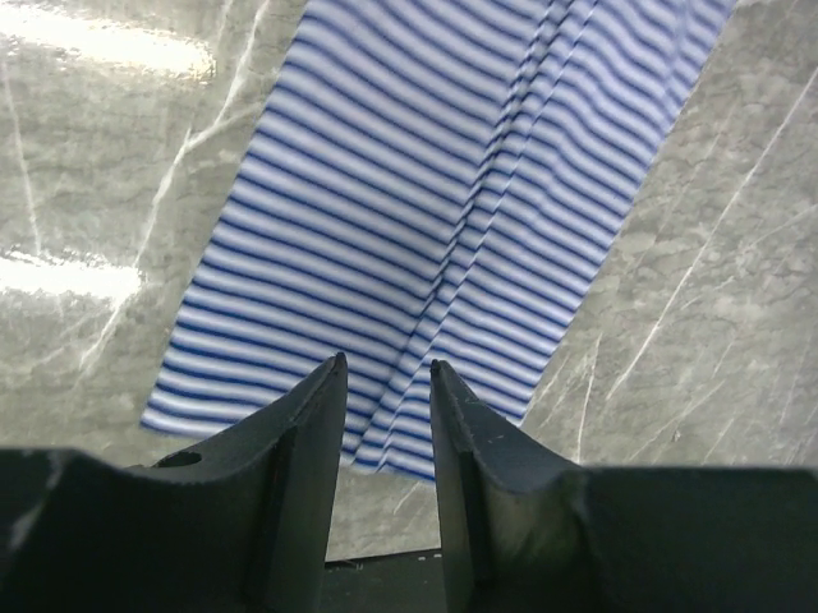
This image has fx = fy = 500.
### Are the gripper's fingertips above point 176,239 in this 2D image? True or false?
false

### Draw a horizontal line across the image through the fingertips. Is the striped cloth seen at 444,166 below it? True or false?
false

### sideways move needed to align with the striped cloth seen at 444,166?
22 millimetres to the right

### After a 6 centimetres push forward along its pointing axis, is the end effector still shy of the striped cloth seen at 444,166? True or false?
true

